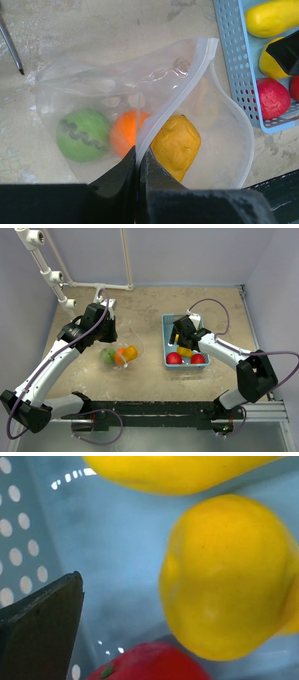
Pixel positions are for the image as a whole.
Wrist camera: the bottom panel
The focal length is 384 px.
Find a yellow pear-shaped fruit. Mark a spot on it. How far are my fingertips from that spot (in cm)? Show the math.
Where the fingertips would meet: pixel (191, 589), depth ~ 14.8 cm
Yellow pear-shaped fruit: pixel (230, 574), depth ~ 14.9 cm
Forward = object depth - fingertip depth = 14.9 - 14.8 = 0.1 cm
Right of the fingertips ~ 1.5 cm
Down from the fingertips ~ -0.6 cm
Straight-line distance = sqrt(forward**2 + right**2 + down**2) = sqrt(0.1**2 + 1.5**2 + (-0.6)**2) = 1.6 cm
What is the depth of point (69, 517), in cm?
21.7
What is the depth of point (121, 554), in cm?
21.8
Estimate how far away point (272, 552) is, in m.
0.15
